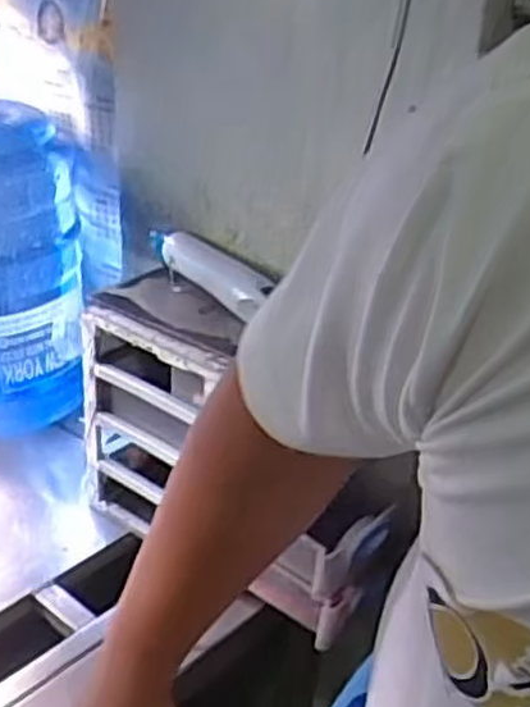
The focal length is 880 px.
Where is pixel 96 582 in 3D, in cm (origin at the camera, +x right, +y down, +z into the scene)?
(-18.4, 24.9, 94.8)

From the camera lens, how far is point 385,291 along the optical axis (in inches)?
10.32

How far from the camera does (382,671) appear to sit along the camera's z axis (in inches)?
18.53

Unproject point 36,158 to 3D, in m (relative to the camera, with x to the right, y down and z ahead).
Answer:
(-0.266, -0.227, 1.031)

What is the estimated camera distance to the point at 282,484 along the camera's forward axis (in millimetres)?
476

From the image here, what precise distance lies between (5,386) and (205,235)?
35.3cm

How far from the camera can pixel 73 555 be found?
0.959 meters

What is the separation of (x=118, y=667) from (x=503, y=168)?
0.379 m

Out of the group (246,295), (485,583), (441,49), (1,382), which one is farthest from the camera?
(1,382)

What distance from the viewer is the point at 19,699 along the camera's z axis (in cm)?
78.8

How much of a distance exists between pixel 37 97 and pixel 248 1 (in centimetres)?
46.2

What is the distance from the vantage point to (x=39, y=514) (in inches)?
40.96

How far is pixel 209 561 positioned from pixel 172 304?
19.52 inches

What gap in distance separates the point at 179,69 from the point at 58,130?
18.7 cm

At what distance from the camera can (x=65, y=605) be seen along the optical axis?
0.909 m

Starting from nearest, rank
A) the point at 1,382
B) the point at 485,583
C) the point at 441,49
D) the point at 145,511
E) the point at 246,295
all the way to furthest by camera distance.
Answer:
the point at 485,583 < the point at 441,49 < the point at 246,295 < the point at 145,511 < the point at 1,382

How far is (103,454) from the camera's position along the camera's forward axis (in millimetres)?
1014

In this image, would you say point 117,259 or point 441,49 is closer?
point 441,49

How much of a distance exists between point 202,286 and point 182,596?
49.9 centimetres

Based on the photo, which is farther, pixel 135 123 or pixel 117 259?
pixel 117 259

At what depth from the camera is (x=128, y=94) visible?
1.008 m

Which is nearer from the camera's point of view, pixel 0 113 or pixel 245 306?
pixel 245 306

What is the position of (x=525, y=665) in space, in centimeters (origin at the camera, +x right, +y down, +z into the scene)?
(7.9, 9.5, 26.6)
